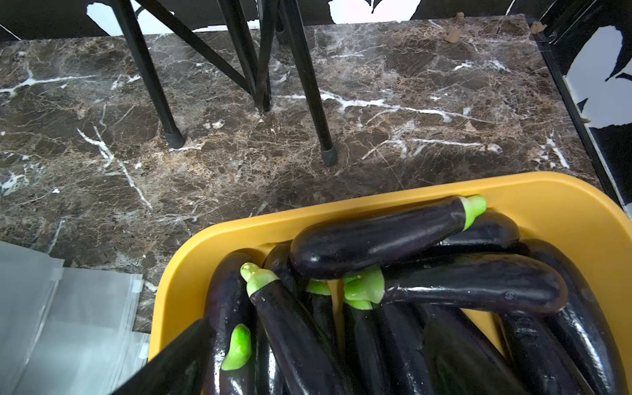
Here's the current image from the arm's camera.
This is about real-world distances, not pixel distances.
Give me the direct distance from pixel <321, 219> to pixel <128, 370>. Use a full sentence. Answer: The distance of pixel <321, 219> from pixel <128, 370> is about 0.228 meters.
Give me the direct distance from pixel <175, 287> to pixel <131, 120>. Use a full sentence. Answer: The distance of pixel <175, 287> from pixel <131, 120> is about 0.259 meters.
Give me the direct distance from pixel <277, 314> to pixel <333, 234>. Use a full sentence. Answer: The distance of pixel <277, 314> from pixel <333, 234> is about 0.067 meters.
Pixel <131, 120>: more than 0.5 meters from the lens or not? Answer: No.
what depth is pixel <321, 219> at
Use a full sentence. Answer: The scene depth at pixel <321, 219> is 0.182 meters.
